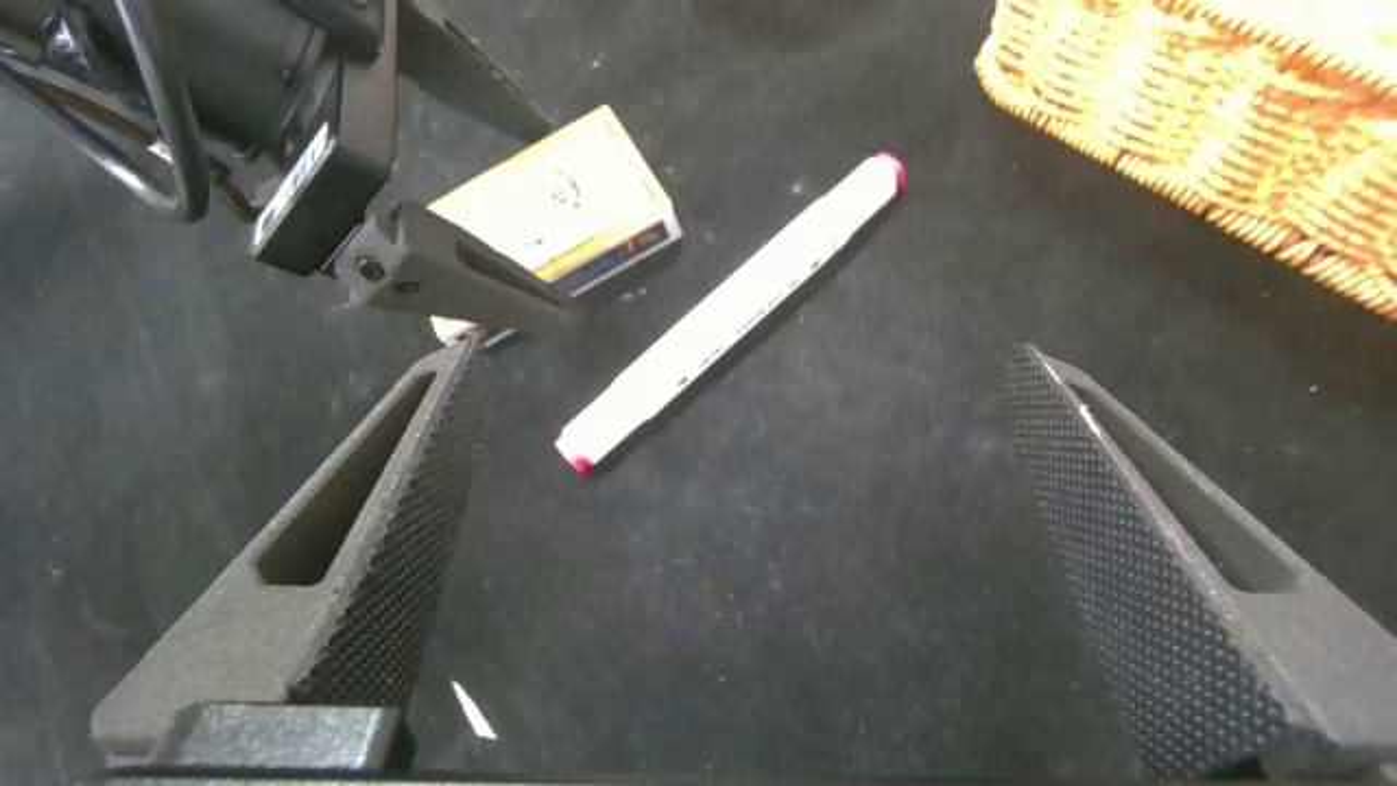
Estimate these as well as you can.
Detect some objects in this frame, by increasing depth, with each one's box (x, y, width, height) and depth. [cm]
1. wicker basket: [976, 0, 421, 319], 18.6 cm
2. white marker pen: [554, 153, 352, 321], 23.8 cm

